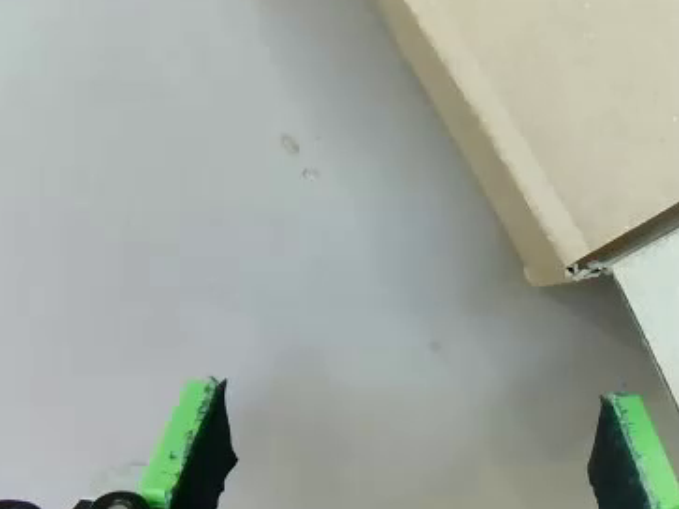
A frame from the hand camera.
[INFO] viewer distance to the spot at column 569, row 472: 225 millimeters
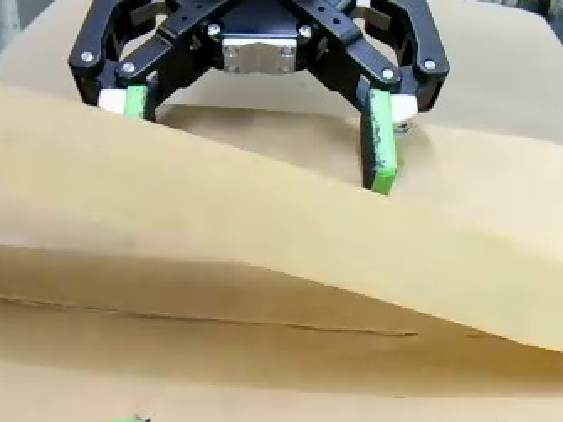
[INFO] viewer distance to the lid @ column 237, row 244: 161 millimeters
